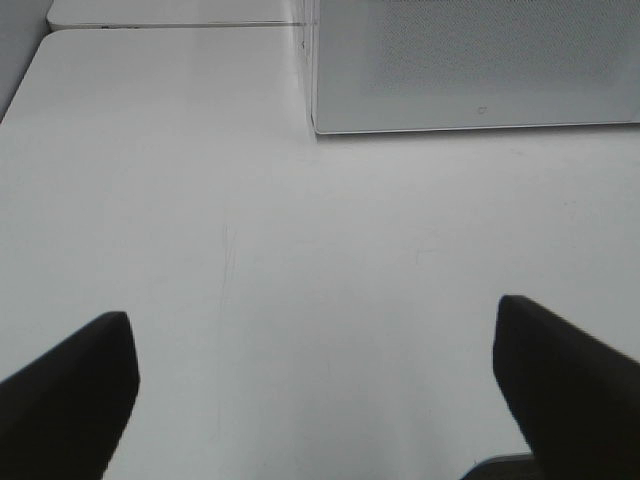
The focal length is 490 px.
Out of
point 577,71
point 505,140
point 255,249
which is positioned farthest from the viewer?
point 505,140

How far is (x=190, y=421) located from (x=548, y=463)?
29.1 cm

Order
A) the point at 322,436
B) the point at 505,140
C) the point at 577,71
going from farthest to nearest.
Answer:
the point at 505,140, the point at 577,71, the point at 322,436

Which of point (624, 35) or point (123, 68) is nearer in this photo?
point (624, 35)

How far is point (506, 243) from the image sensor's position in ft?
1.454

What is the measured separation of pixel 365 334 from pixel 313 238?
0.102m

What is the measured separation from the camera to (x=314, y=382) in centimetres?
36.0

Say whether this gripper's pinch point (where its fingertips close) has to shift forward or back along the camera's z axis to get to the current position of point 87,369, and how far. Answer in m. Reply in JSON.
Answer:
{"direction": "back", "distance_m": 0.024}

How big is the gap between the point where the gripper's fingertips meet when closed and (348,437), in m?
0.247

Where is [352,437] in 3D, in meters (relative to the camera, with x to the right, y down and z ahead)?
(0.023, 0.149, 0.337)

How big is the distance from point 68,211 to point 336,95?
0.272 m

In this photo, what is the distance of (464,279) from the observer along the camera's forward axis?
42.0cm

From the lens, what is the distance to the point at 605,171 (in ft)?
1.647

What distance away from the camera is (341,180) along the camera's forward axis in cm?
49.2

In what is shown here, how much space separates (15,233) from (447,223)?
1.275 ft

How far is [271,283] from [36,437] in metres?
0.334

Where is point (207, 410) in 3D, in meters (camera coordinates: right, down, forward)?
(-0.077, 0.134, 0.346)

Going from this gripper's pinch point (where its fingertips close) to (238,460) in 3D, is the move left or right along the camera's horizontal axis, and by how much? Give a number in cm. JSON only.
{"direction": "left", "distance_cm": 5.2}

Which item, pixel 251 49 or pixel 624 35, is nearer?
pixel 624 35

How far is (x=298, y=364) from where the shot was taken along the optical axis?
1.210 ft

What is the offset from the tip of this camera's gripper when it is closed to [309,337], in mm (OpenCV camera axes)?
(-7, 61, 262)

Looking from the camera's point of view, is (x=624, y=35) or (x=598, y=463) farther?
(x=624, y=35)

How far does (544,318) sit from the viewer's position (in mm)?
104

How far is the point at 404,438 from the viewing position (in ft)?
1.107

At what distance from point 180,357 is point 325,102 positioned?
267mm

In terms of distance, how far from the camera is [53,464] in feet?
0.279

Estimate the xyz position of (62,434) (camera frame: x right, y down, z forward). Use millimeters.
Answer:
(-46, 39, 89)
